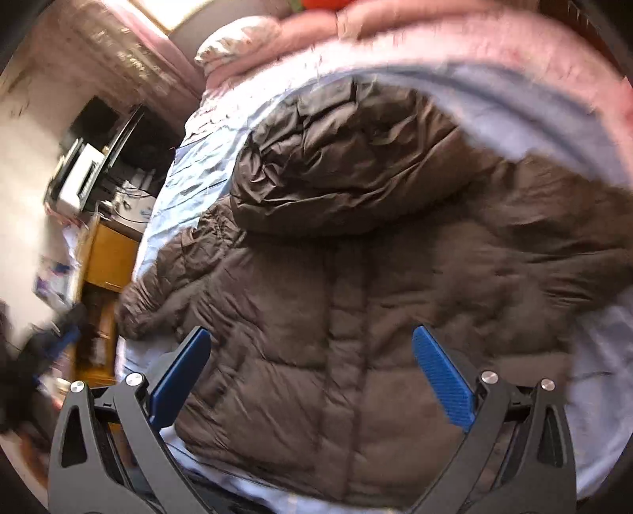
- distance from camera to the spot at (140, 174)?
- It's 152.6 cm away.
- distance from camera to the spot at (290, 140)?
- It's 25.2 cm away.
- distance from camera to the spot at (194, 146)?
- It's 64.0 cm away.
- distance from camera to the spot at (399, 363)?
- It's 22.2 cm away.
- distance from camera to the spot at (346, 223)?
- It's 25.9 cm away.
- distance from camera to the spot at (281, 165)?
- It's 25.7 cm away.
